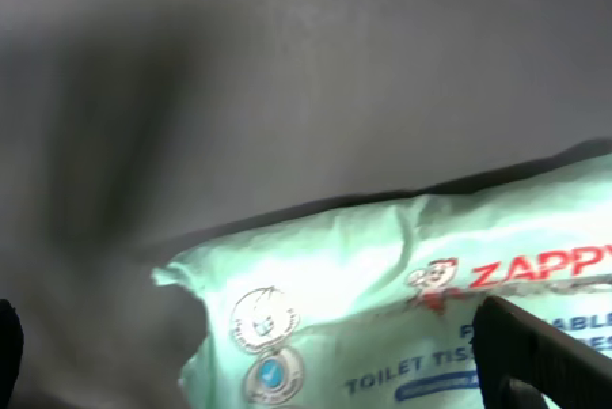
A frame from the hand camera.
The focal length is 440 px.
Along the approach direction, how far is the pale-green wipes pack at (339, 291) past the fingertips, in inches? That'd be 0.7 inches.
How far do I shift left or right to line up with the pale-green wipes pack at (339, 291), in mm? It's 24 millimeters right.
